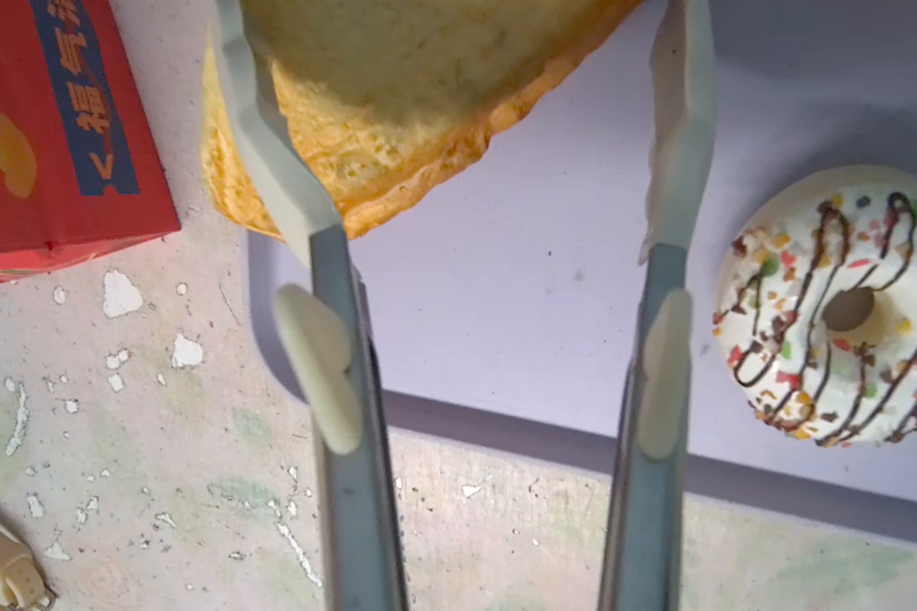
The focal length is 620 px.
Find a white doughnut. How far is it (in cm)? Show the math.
Position in the image: (865, 248)
Edges: (853, 166), (873, 441)
Size in the image = sqrt((873 - 853)^2 + (441 - 166)^2) = 276 px
Physical size ≈ 6.7 cm
Depth = focal length * physical size / size in the image = 620 * 6.7 / 276 = 15.1 cm
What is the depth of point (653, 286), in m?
0.088
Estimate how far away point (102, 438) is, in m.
0.281
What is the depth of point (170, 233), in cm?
24.1
